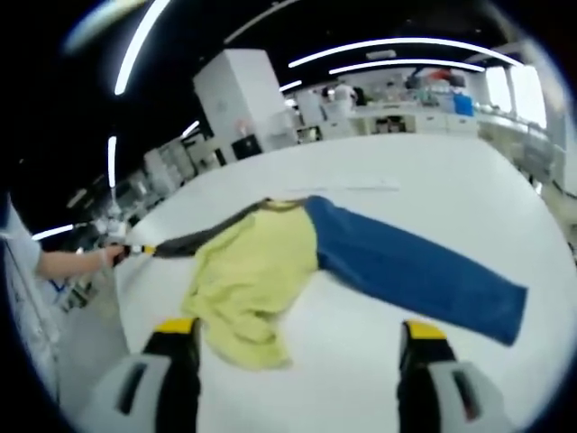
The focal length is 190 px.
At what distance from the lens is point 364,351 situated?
154 mm

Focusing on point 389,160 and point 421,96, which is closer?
point 389,160

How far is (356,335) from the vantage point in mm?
173

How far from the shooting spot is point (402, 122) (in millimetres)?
3484

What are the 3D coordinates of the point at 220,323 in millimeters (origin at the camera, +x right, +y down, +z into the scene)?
(-94, 113, 202)

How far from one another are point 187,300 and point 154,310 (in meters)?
0.119

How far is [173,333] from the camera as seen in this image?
0.233ft

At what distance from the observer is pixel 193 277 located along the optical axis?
1.105 feet

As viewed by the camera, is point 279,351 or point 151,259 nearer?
point 279,351

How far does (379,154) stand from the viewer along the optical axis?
0.570 m

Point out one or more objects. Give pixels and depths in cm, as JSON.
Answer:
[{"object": "dark sleeve", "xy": [194, 239], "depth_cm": 48.7}, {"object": "blue sleeve", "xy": [415, 275], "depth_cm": 19.9}, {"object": "white table", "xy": [433, 180], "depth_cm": 34.8}]

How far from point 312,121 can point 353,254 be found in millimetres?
2407

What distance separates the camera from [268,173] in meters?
0.766

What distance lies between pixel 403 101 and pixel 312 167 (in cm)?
555.4

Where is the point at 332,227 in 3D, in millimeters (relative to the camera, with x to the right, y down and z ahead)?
(63, -8, 330)

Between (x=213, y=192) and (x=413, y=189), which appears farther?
(x=213, y=192)

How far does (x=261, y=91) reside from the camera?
2389 millimetres

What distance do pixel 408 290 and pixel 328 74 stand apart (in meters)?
6.819
